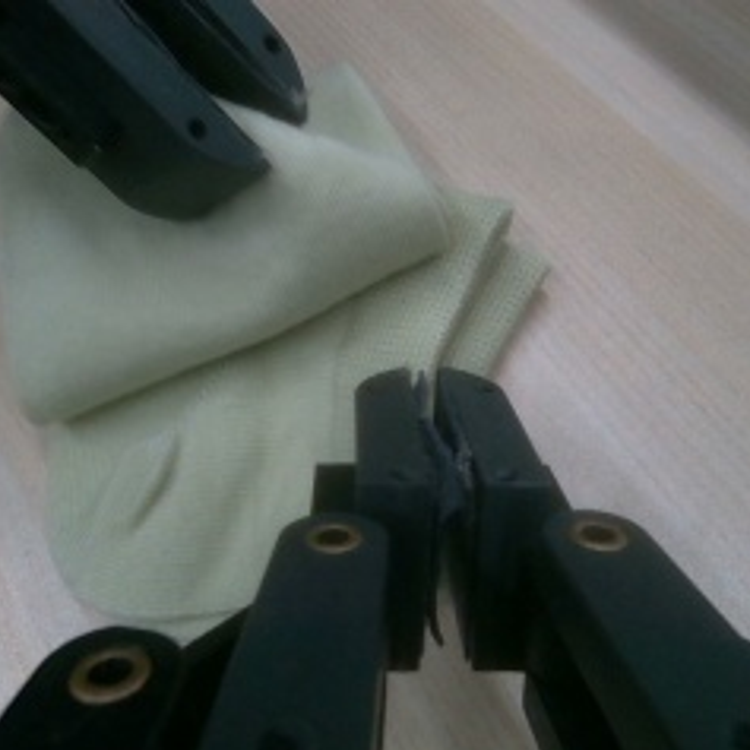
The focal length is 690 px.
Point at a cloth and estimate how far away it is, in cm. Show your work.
Pixel: (191, 435)
Edges: (19, 394), (522, 311)
Span in the image = √((522 − 19)² + (394 − 311)²) = 510 px
Physical span ≈ 9.6 cm
Distance = focal length × physical span / span in the image = 690 × 9.6 / 510 = 13.0 cm
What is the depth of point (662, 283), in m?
0.132
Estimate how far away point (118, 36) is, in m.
0.080
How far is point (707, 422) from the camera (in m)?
0.119
